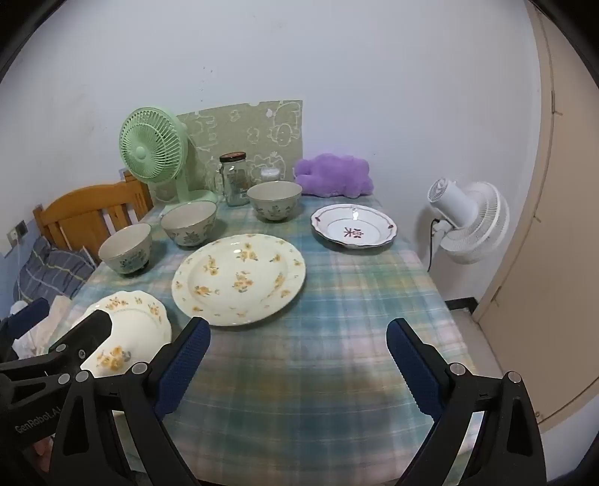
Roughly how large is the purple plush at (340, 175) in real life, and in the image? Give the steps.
Actual span ~ 21.6 cm
Edges: (294, 174), (369, 177)
Apparent span = sqrt((369 - 294)**2 + (177 - 174)**2) = 75 px
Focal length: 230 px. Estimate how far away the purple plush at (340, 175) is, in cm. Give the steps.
Depth = focal length * actual span / apparent span = 230 * 21.6 / 75 = 66.2 cm
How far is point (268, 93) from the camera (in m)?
0.539
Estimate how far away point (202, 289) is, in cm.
33.4
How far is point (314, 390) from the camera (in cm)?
22.0
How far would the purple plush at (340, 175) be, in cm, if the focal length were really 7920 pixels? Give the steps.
Depth = focal length * actual span / apparent span = 7920 * 21.6 / 75 = 2281.0 cm
